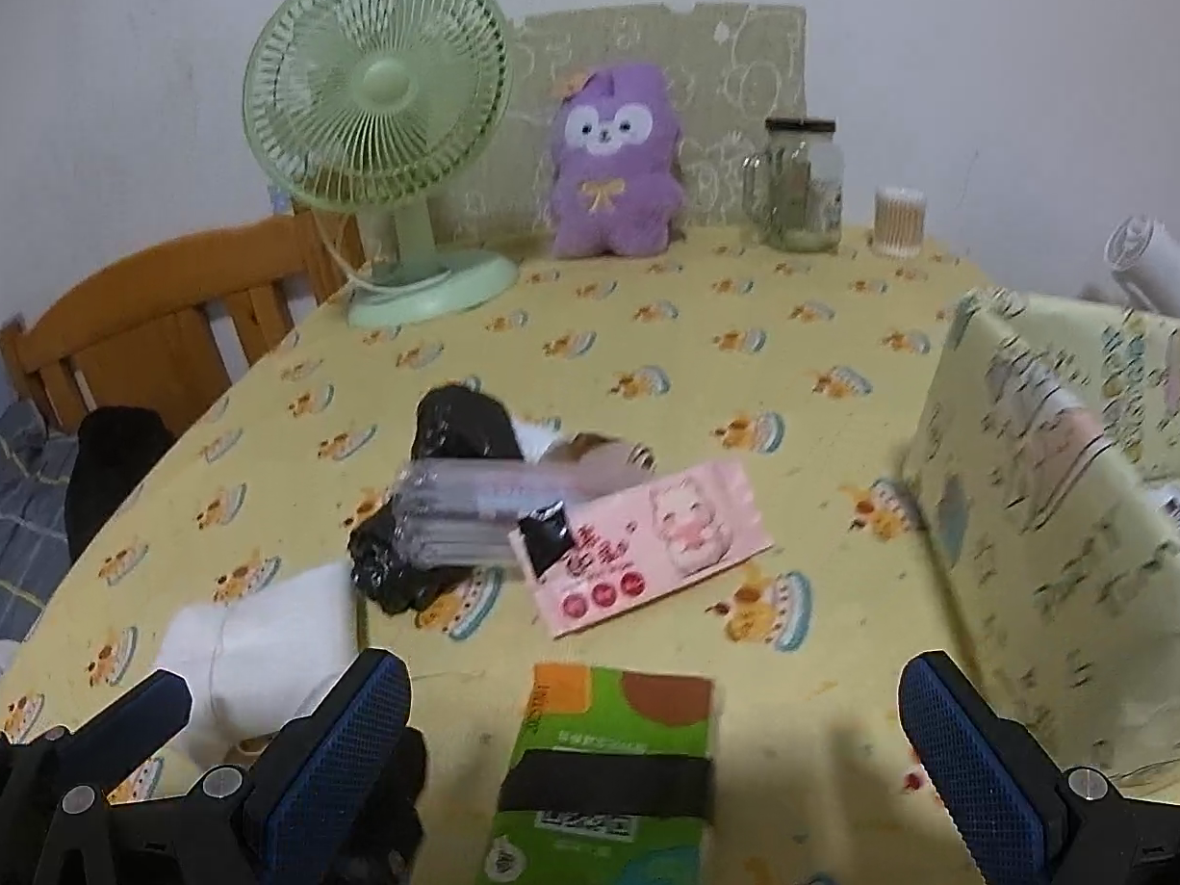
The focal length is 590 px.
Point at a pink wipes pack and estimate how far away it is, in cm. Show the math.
Pixel: (644, 543)
Edges: (532, 585), (753, 495)
Size in the image = sqrt((753 - 532)^2 + (585 - 495)^2) = 239 px
True size ≈ 9.1 cm
Distance from the camera = focal length * true size / size in the image = 590 * 9.1 / 239 = 22.5 cm
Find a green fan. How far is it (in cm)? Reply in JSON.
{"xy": [376, 78], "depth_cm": 31.2}
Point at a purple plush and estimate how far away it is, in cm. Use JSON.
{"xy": [617, 195], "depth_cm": 53.0}
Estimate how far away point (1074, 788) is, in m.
0.06
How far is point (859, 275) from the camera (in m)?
0.49
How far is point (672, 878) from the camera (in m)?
0.11
